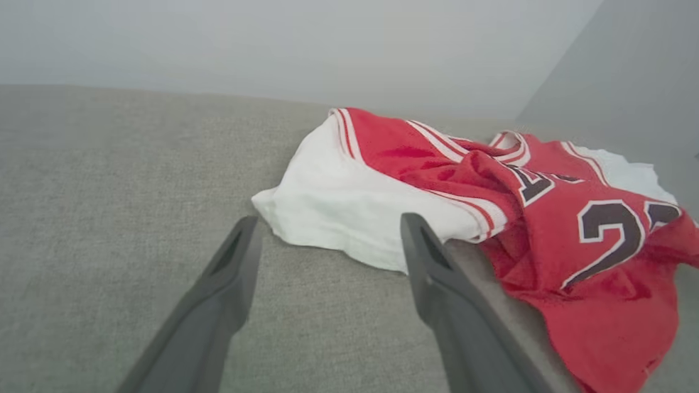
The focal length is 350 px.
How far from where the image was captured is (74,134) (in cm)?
24.5

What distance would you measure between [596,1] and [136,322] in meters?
0.732

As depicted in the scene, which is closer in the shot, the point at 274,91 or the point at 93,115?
the point at 93,115

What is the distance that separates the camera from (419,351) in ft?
0.664

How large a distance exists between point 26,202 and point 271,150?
161 mm

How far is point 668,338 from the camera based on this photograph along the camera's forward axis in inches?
9.87

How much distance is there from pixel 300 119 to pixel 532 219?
0.209m

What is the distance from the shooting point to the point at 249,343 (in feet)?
0.595

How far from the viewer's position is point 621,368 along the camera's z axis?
223 mm

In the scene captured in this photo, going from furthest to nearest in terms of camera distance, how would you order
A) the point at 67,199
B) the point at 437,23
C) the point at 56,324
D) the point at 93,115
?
the point at 437,23 > the point at 93,115 > the point at 67,199 > the point at 56,324

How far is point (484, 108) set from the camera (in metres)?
0.668

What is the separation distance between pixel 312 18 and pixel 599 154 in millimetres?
396

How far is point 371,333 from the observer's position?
201 millimetres

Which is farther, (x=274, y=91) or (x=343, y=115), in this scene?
(x=274, y=91)

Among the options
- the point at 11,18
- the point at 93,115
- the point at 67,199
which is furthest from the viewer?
the point at 11,18

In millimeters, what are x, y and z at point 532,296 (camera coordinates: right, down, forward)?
(117, 64, 231)

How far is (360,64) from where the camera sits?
0.524 meters

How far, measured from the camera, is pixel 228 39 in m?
0.445

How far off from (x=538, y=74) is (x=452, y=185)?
0.534 m

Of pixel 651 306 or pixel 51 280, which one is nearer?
pixel 51 280

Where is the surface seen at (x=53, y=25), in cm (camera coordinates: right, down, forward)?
(-35.5, -20.4, 37.8)

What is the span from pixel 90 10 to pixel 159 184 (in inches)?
12.31

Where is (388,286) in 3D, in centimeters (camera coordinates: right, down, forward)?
(2.4, 5.6, 22.3)
